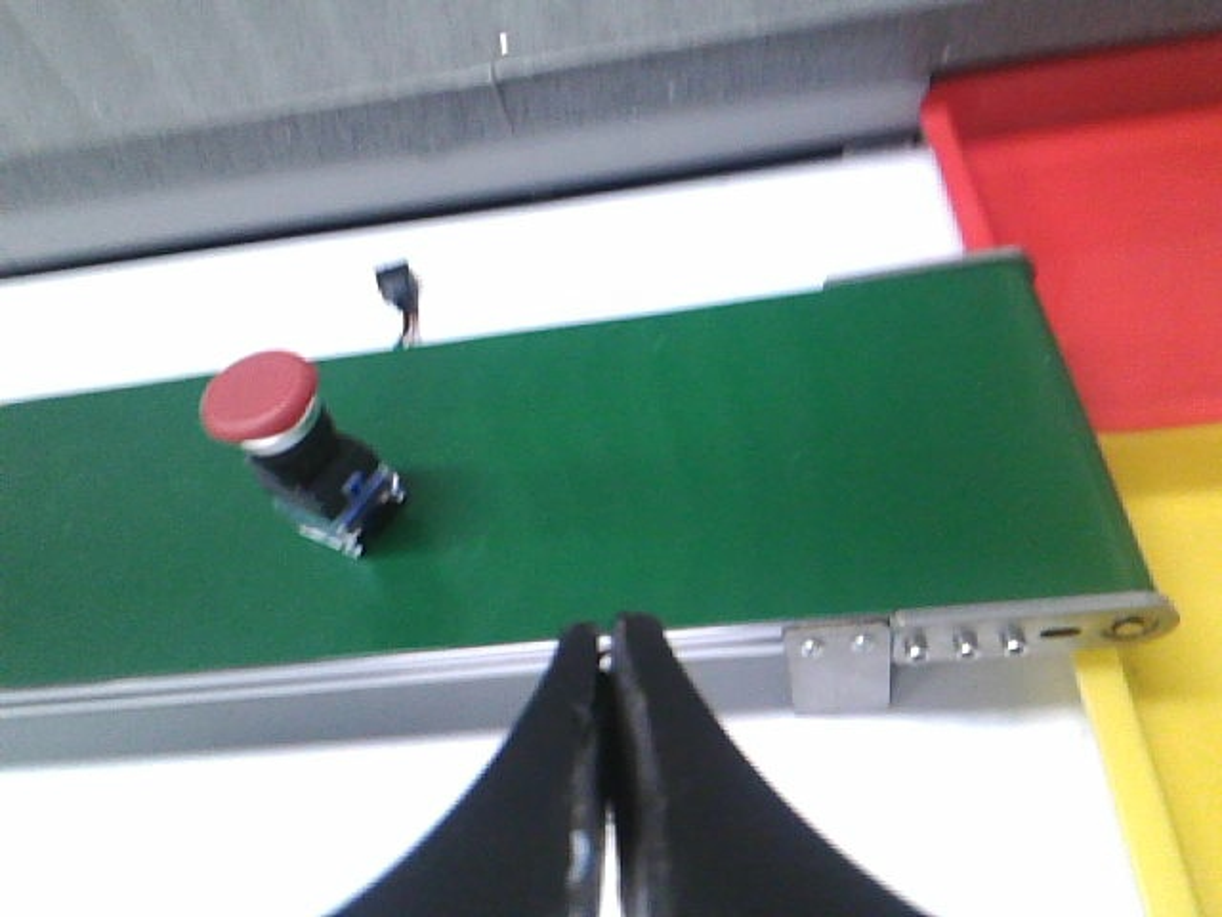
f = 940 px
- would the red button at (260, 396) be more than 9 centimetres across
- No
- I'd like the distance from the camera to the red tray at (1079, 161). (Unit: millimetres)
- Approximately 490 millimetres
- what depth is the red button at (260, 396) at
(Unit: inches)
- Approximately 11.6 inches
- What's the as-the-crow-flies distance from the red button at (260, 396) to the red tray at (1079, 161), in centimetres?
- Approximately 42.3 centimetres
